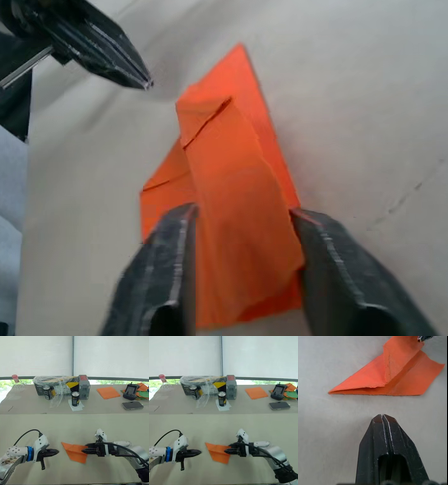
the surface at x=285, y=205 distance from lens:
3.9 inches.
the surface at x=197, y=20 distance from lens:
8.2 inches.
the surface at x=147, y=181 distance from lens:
6.0 inches.
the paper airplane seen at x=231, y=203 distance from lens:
4.3 inches.
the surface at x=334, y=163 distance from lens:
4.1 inches.
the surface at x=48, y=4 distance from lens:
6.9 inches.
